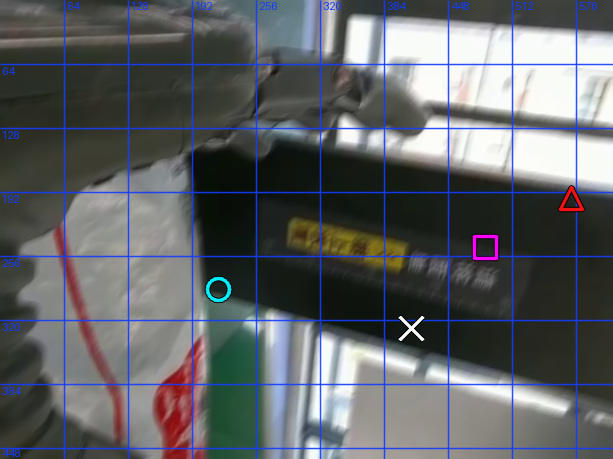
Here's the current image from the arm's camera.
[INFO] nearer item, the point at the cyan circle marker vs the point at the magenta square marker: The point at the magenta square marker.
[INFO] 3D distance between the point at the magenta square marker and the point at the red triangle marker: 5.5 cm.
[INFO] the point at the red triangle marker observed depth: 22.6 cm.
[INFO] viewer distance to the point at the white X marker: 28.8 cm.
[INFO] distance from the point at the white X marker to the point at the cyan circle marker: 15.5 cm.
